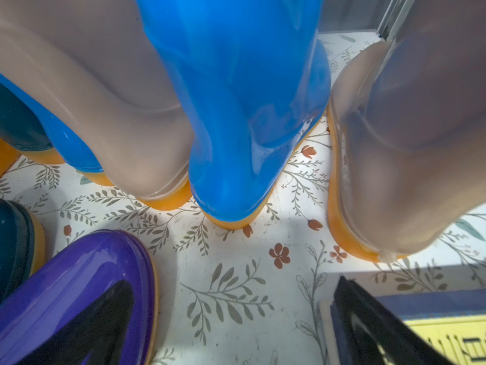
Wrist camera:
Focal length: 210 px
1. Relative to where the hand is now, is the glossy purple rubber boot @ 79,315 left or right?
Left.
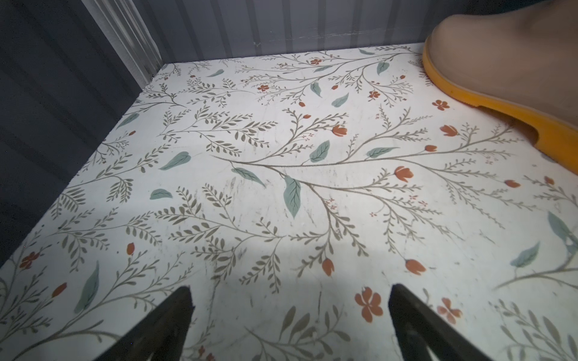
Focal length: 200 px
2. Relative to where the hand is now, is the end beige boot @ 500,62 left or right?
Right.
